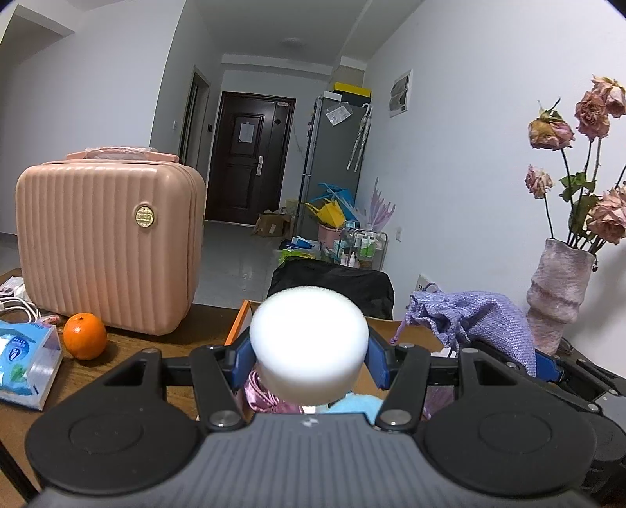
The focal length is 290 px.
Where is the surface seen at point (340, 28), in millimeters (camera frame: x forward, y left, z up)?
(2465, -321, 2584)

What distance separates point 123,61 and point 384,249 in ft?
9.523

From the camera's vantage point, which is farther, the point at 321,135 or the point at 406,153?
the point at 321,135

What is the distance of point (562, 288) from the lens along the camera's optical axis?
40.6 cm

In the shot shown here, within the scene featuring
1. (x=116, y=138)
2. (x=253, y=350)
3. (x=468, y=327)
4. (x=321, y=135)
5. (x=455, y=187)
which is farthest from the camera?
(x=321, y=135)

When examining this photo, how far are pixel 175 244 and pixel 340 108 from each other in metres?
2.814

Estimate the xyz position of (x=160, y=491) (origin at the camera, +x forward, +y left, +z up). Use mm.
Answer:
(34, 26, -40)

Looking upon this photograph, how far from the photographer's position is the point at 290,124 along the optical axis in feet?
14.040

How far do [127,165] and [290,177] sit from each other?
446.3 centimetres

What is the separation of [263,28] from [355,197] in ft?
7.872

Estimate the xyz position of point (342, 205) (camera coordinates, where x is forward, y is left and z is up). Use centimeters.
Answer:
(252.0, -27.4, 48.9)

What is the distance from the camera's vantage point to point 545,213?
69.7cm

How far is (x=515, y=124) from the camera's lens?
810 mm

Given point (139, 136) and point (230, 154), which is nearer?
point (139, 136)

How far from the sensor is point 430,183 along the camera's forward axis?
1477 mm

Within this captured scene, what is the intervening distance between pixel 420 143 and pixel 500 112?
73.5cm

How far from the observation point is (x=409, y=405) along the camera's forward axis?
2.59 inches

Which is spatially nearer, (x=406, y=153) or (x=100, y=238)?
(x=100, y=238)

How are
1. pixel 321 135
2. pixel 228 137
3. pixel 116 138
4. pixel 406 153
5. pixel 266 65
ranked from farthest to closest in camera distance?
pixel 228 137 > pixel 266 65 > pixel 321 135 > pixel 116 138 > pixel 406 153

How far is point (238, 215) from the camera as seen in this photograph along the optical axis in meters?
4.670

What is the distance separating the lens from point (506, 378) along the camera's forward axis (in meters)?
0.075

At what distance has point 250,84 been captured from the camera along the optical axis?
12.985 ft

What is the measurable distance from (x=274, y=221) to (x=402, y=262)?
2725 mm
